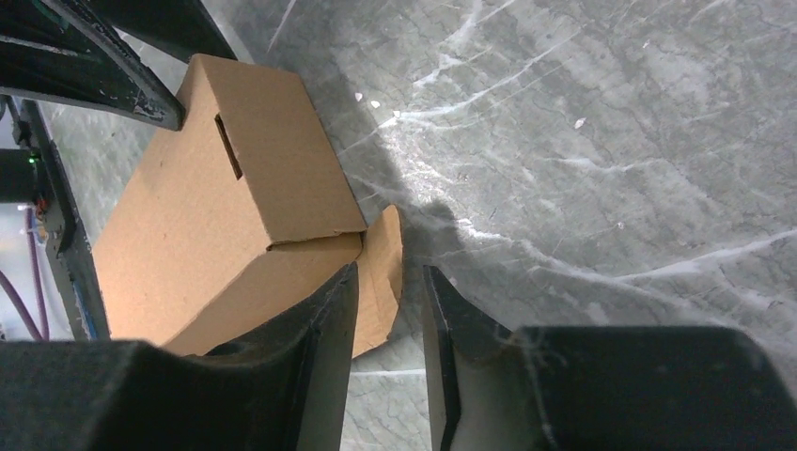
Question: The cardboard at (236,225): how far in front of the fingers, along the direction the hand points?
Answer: Depth-wise, along the approach, the cardboard at (236,225) lies in front of the fingers by 2.0 centimetres.

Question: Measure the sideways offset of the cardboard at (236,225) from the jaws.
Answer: The sideways correction needed to align the end effector with the cardboard at (236,225) is 6.1 centimetres to the left.

